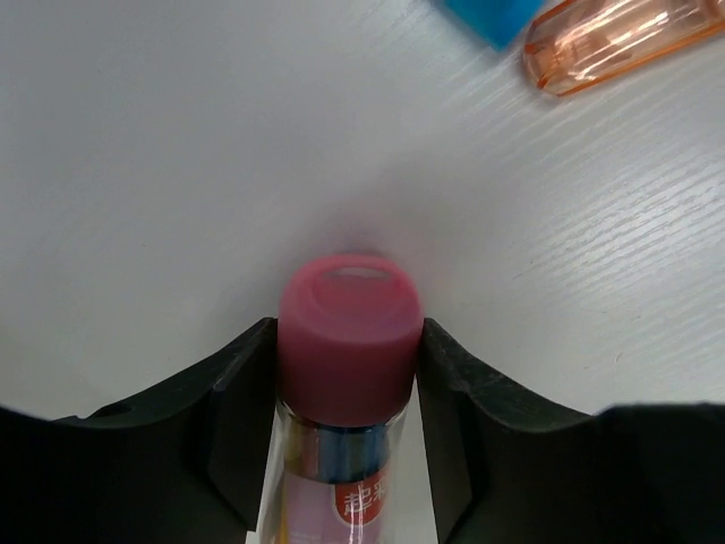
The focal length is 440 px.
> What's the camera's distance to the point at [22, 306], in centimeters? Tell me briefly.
Relative to the camera, the point at [22, 306] sits at a depth of 17.0 cm.
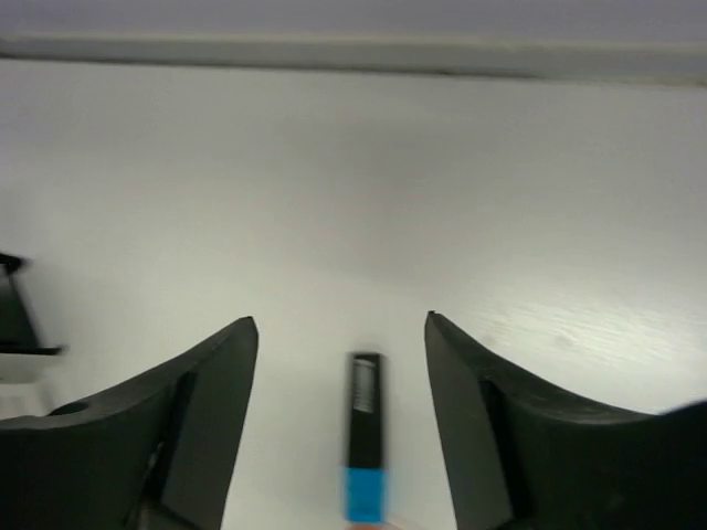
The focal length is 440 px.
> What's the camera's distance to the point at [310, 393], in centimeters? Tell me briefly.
Relative to the camera, the point at [310, 393] sits at a depth of 30.6 cm.
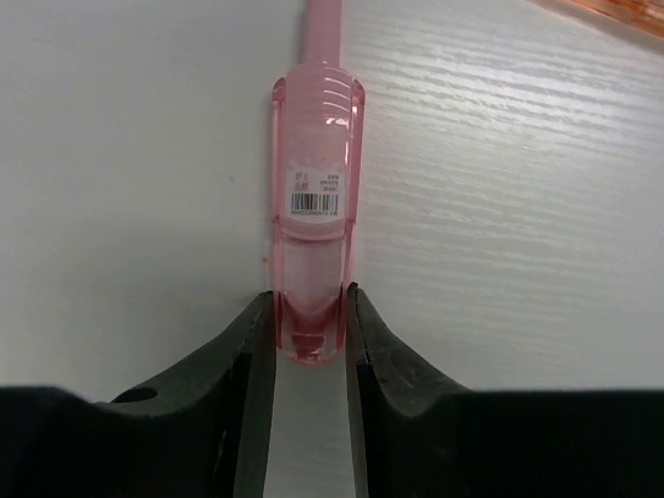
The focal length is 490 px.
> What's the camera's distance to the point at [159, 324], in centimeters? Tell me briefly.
Relative to the camera, the point at [159, 324] sits at a depth of 15.3 cm.
